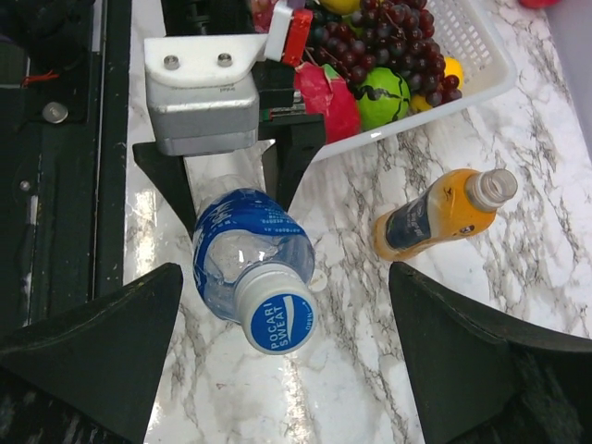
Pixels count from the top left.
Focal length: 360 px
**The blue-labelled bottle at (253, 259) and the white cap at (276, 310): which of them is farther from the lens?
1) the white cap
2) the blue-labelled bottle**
2) the blue-labelled bottle

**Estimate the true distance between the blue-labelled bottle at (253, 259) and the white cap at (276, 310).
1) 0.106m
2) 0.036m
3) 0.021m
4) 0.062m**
2) 0.036m

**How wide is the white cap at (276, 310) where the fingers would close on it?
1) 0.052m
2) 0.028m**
2) 0.028m

